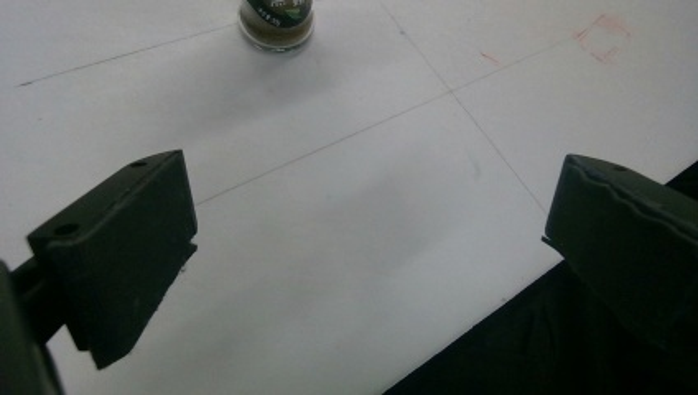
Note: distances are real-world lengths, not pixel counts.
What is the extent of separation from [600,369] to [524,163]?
0.10 meters

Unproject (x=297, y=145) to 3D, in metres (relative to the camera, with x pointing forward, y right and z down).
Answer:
(0.177, -0.026, -0.026)

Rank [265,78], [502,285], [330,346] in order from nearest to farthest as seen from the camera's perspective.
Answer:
[330,346] → [502,285] → [265,78]

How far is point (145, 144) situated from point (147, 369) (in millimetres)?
96

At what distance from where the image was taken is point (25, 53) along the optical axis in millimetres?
172

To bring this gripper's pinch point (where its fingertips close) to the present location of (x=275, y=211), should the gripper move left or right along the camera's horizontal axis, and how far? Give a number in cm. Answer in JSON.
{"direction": "left", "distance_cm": 3.8}

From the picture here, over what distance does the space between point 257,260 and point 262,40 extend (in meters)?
0.12

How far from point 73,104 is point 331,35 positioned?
0.14m

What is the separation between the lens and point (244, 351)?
13.7 centimetres

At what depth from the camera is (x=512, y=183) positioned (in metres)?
0.19

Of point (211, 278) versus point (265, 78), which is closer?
point (211, 278)

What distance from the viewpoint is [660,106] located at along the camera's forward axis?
0.754 ft

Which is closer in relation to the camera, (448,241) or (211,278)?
(211,278)

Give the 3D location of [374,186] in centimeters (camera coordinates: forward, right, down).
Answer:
(17.5, 1.2, -0.5)

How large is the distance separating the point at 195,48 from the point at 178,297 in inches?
5.10

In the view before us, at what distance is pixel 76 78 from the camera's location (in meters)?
0.17

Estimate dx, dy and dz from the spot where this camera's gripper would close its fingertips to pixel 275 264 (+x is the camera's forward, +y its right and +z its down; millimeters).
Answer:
(44, -36, 33)

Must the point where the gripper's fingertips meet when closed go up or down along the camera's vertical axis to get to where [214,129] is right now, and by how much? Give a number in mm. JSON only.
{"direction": "up", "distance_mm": 29}

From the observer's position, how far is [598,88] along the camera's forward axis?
0.23 m

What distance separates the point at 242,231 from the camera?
0.15 m

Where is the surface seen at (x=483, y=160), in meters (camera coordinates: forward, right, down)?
(0.191, 0.072, -0.020)

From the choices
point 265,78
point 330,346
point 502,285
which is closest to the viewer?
point 330,346

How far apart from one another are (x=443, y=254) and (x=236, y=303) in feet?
0.31

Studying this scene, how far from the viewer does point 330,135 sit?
0.18 meters

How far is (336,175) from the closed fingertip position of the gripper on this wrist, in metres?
0.07

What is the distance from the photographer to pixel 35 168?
150 millimetres

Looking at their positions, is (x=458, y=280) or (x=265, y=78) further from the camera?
(x=265, y=78)
